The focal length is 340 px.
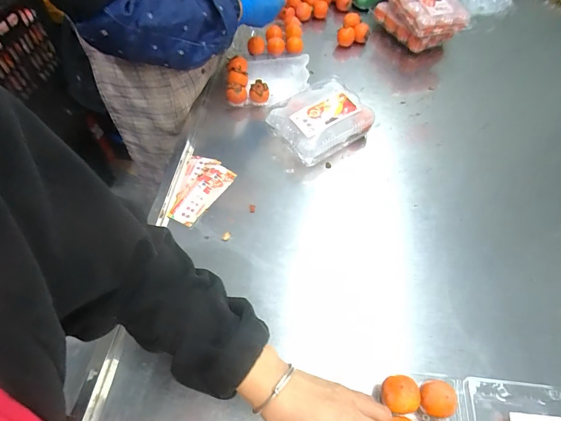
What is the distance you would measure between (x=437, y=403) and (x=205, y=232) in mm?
407

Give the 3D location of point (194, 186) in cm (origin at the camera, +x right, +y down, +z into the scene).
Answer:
(-15.8, -4.4, 62.8)

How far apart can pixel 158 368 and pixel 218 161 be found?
0.366 metres

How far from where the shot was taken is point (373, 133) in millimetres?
714

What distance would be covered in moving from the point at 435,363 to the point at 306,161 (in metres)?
0.383

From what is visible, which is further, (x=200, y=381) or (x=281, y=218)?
(x=281, y=218)

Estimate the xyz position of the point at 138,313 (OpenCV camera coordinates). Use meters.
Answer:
(-0.140, 0.101, 0.339)

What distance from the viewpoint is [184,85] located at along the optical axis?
26.00 inches

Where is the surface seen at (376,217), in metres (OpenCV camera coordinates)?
(0.172, 0.013, 0.617)

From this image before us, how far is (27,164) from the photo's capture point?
0.215m

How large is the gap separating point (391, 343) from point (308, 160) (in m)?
0.336

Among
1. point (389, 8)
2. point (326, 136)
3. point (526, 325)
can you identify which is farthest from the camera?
point (389, 8)

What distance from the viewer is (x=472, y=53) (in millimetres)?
1124

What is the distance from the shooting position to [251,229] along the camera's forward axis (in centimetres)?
58.5

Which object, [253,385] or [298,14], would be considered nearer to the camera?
[253,385]

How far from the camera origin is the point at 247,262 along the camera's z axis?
55.6 centimetres

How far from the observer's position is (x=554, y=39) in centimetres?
106.0

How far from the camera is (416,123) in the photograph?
29.38 inches

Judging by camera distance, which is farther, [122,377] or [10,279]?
[122,377]

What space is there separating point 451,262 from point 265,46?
2.098 feet

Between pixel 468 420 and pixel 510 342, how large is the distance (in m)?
0.134

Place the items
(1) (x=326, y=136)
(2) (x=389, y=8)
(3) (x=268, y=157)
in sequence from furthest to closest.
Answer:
(2) (x=389, y=8) > (3) (x=268, y=157) > (1) (x=326, y=136)

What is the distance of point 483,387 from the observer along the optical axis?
44.2cm
